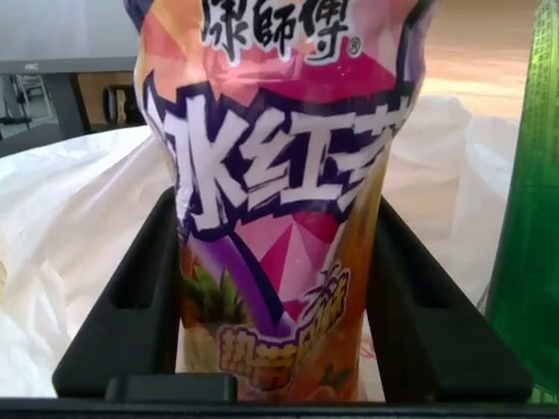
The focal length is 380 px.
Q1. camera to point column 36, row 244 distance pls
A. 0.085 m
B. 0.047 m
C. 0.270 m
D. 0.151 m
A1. D

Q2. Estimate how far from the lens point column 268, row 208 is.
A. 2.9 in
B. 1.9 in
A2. A

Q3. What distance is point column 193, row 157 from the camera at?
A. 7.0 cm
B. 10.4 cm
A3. A

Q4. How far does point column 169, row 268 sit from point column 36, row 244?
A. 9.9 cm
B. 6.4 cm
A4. A

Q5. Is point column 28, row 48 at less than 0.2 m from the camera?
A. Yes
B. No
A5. B

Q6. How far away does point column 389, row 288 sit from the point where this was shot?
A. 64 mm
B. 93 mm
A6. B

